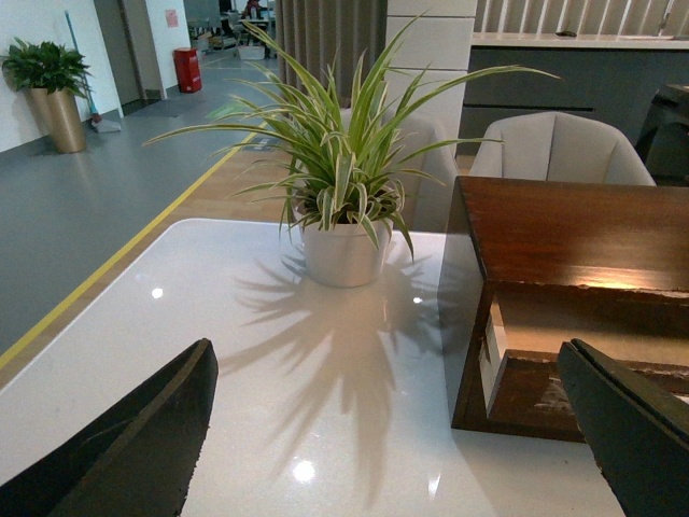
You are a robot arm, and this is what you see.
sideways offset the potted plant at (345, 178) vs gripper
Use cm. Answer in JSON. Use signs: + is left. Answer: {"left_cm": 0.7}
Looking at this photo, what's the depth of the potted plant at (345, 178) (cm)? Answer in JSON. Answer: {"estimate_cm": 50.4}
